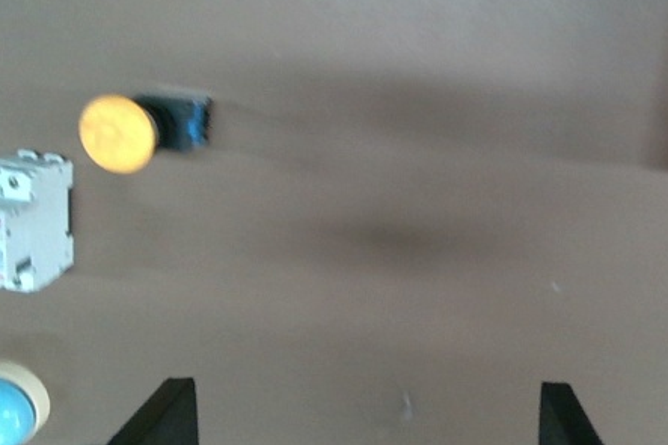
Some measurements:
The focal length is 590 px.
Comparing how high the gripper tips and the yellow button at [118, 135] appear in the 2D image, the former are lower.
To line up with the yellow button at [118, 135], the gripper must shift left.
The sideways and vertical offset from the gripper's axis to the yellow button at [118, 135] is 137 mm to the left and 69 mm up.
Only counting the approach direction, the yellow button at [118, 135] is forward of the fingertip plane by 140 mm.
